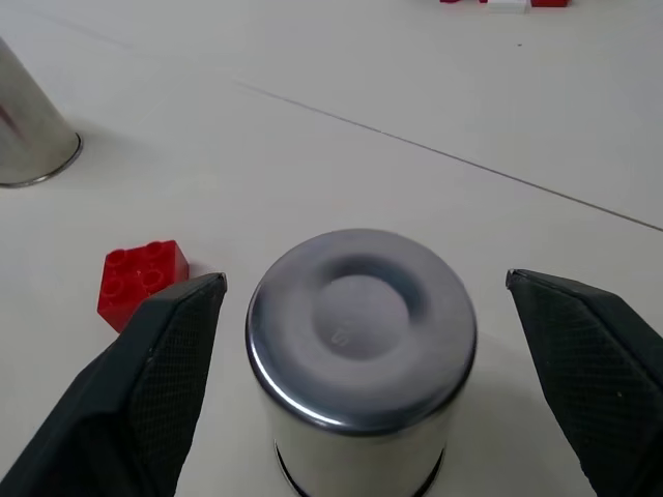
Estimate the distance from the camera to the cup seen at column 361, row 356. -> That's 8.3 centimeters.
What's the depth to the spot at pixel column 163, row 350? -> That's 6.6 centimeters.
Now determine: the spot at pixel column 328, row 401 or the spot at pixel column 81, row 125, which is farther from the camera? -> The spot at pixel column 81, row 125 is the more distant one.
camera to the spot at pixel column 311, row 314 distance pls -> Its depth is about 8.9 centimeters.
How far is the spot at pixel column 328, row 401 to the cup seen at column 361, row 356? -> It's about 1.1 centimeters.
Quick check: how far is the spot at pixel column 163, row 350 from the spot at pixel column 342, row 323? -> Roughly 3.7 centimeters in a straight line.
Give me the depth of the spot at pixel column 420, row 291. -> The depth is 9.1 centimeters.
